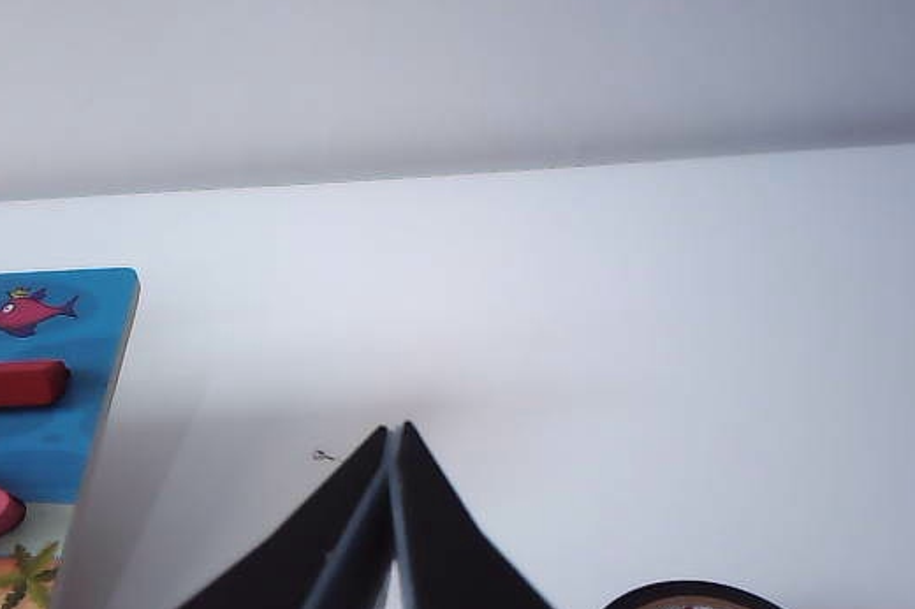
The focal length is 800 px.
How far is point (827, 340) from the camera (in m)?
0.352
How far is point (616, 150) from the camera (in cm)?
56.5
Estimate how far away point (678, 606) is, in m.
0.206
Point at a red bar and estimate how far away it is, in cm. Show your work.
Position in the image: (7, 386)
Edge pixels: (6, 361), (9, 408)
Size in pixels = sqrt((9 - 6)**2 + (408 - 361)**2) = 47 px
True size ~ 1.5 cm
Depth = focal length * true size / size in pixels = 800 * 1.5 / 47 = 25.5 cm
